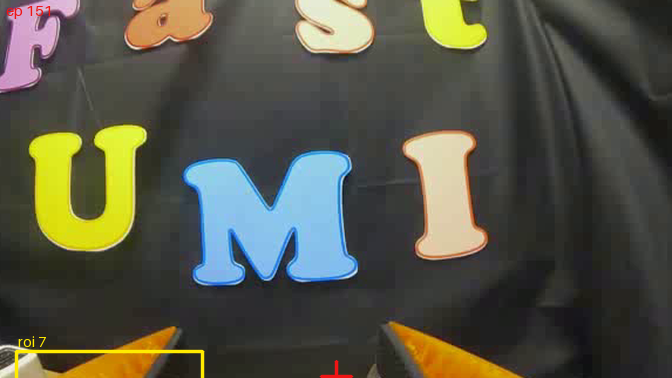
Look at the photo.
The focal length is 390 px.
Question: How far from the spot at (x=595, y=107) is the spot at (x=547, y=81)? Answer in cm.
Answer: 15cm

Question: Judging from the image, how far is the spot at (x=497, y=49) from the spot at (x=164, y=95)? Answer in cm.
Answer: 86cm

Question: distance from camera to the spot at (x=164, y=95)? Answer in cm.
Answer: 80cm

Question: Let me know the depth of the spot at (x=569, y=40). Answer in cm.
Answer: 78cm

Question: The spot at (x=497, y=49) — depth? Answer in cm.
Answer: 87cm

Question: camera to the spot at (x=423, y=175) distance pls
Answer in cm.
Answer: 84cm

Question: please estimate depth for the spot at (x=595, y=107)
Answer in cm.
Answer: 75cm

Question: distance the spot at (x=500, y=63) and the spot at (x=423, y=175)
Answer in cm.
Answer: 40cm

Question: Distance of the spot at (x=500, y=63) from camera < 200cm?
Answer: yes

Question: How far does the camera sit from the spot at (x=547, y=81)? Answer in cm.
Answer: 82cm

